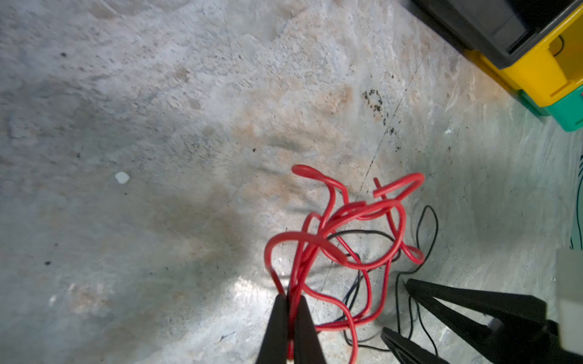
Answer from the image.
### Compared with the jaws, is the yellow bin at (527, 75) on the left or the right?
right

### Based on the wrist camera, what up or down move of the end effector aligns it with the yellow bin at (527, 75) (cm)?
up by 9.0 centimetres

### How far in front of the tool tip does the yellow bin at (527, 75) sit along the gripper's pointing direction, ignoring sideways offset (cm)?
16.5 centimetres

